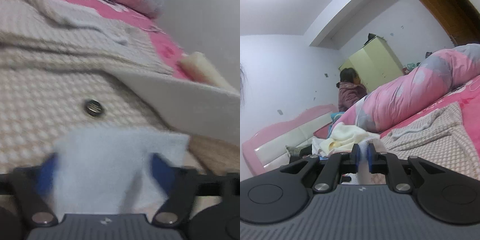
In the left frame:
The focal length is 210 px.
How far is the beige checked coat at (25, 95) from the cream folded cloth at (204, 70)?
56.5 centimetres
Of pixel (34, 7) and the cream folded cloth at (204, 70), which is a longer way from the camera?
The cream folded cloth at (204, 70)
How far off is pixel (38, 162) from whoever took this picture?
16.6 centimetres
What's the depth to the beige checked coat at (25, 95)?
20.9 centimetres
